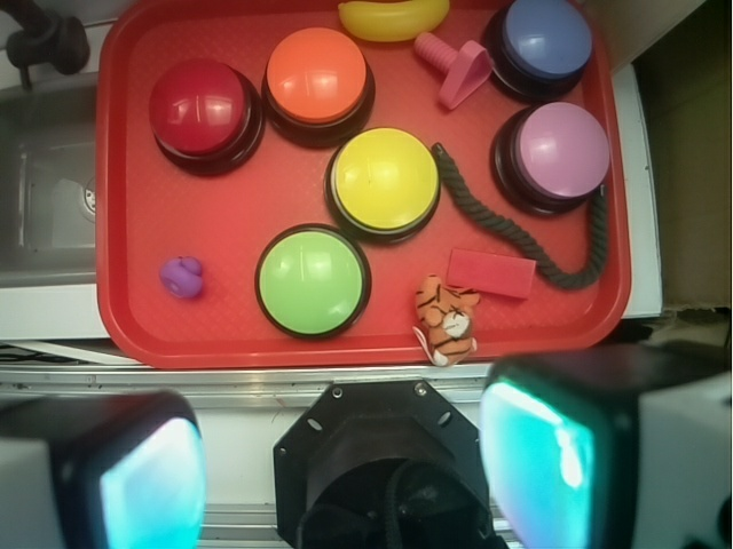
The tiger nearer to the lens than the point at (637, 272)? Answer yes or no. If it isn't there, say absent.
Yes.
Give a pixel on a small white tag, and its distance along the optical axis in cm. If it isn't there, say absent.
absent
